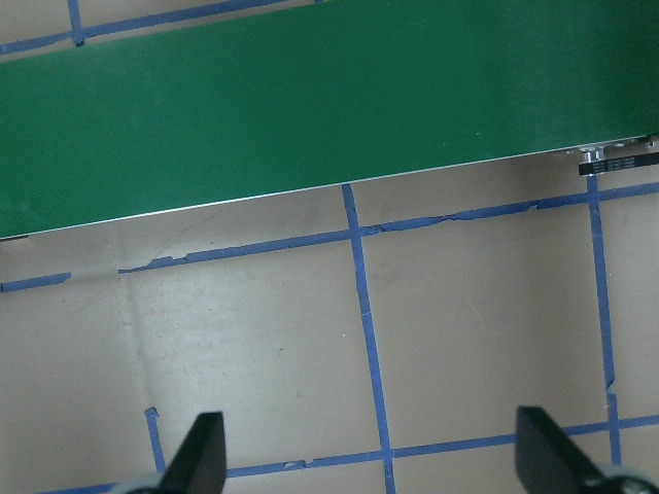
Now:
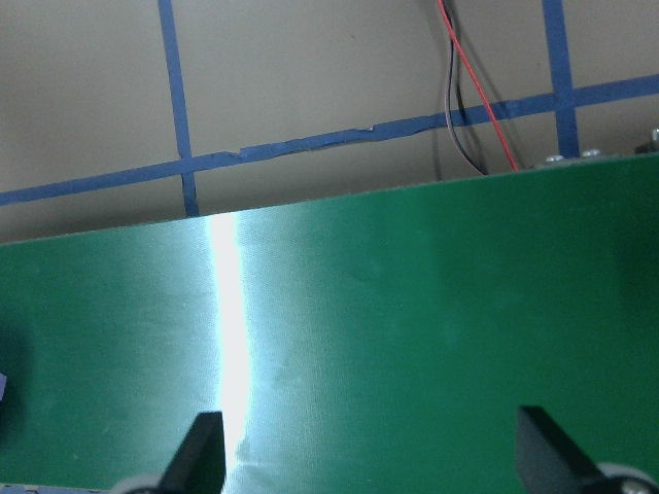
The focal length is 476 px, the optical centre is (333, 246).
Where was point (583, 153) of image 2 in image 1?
out of view
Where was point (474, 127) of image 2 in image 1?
out of view
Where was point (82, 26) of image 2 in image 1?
out of view
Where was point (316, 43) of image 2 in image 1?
out of view
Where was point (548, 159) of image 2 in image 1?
out of view
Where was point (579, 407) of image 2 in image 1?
[593, 92]
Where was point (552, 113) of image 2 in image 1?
out of view
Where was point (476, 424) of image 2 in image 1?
[542, 109]
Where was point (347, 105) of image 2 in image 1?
out of view
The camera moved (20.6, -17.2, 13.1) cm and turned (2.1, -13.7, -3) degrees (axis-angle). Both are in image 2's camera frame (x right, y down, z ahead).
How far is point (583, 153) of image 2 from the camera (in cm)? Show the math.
Same point in image 1: out of view, so can't triangulate
Depth ≈ 26.1 cm
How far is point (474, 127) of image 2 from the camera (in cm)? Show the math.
Same point in image 1: out of view, so can't triangulate
Depth ≈ 27.5 cm
